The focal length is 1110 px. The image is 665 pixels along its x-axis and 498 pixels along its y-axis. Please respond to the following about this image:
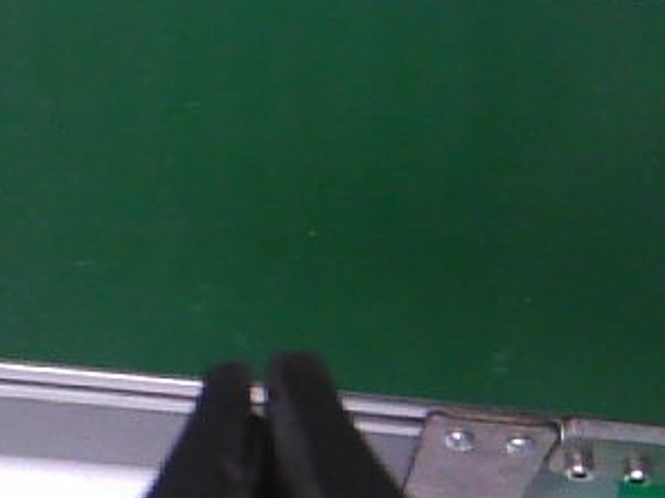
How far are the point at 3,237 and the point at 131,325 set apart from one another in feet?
0.15

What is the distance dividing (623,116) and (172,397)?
161mm

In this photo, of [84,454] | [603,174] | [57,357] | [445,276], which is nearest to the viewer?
[57,357]

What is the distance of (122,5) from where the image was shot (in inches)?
13.75

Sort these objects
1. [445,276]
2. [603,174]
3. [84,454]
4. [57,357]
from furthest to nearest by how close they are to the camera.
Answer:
[84,454]
[603,174]
[445,276]
[57,357]

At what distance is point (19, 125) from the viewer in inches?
12.74

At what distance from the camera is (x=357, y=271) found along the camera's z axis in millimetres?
310

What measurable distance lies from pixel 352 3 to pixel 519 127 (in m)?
0.07

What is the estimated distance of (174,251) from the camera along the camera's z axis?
308 mm

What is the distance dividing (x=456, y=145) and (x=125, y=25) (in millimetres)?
111

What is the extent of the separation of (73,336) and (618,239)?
154 millimetres

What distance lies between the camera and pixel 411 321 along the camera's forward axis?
0.30m

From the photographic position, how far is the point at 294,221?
31.6 cm

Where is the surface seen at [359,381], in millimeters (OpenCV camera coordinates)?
(7, 34, 295)

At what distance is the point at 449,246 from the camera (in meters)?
0.32

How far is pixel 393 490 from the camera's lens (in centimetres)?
8.9

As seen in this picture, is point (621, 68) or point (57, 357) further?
point (621, 68)

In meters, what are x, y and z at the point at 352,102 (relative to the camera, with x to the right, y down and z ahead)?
(0.006, -0.045, 0.338)

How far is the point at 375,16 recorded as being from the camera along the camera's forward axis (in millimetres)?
356

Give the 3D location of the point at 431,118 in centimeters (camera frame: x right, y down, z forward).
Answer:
(3.0, -4.0, 33.8)

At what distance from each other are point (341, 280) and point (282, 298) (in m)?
0.02

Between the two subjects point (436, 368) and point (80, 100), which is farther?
point (80, 100)

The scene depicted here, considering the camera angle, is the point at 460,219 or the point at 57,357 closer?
the point at 57,357
